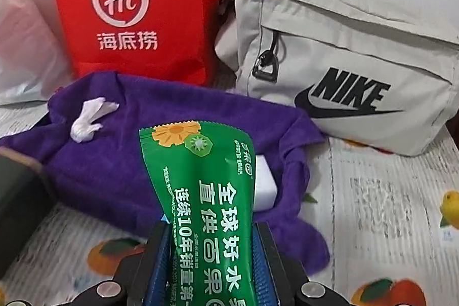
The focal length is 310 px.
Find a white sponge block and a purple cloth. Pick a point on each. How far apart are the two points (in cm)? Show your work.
White sponge block: pixel (264, 182), depth ≈ 29.3 cm
Purple cloth: pixel (98, 178), depth ≈ 33.8 cm
Offset across the image ≈ 17.9 cm
Depth offset = 33.8 − 29.3 = 4.5 cm
Straight-line distance = √(offset across the image² + depth offset²) = √(17.9² + 4.5²) = 18.5 cm
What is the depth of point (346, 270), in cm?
25.7
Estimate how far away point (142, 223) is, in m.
0.278
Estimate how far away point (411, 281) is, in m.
0.239
